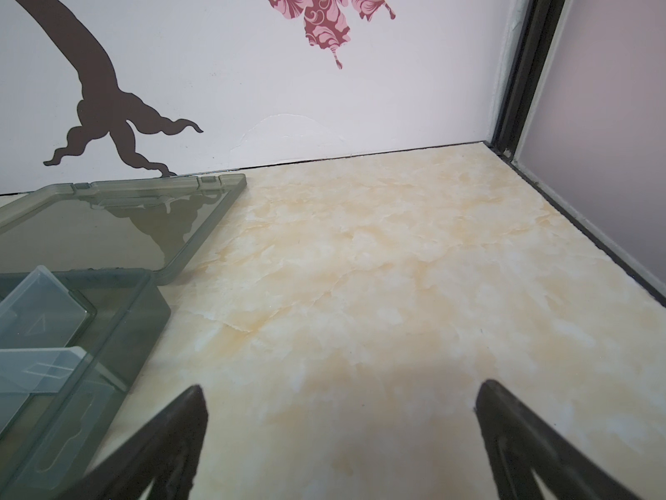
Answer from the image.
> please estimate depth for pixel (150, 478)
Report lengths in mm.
73 mm
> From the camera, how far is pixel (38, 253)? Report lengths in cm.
35.3 cm
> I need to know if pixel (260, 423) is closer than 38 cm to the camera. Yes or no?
Yes
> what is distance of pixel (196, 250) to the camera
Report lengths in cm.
28.4 cm
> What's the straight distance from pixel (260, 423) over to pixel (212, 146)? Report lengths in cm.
40.5 cm
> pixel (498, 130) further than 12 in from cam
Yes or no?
Yes
